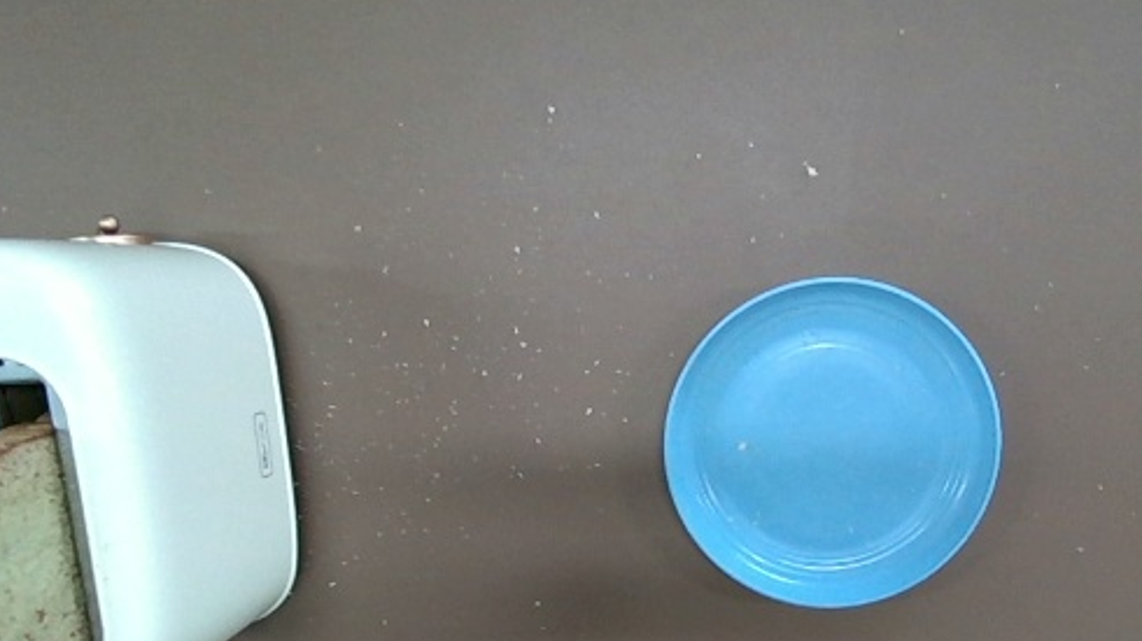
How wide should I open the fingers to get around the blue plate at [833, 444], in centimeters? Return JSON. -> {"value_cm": 20.1}
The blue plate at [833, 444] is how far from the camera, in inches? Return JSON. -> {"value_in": 21.6}
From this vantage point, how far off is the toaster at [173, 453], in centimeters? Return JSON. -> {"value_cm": 42.7}
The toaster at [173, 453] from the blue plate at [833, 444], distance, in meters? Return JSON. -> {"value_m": 0.354}
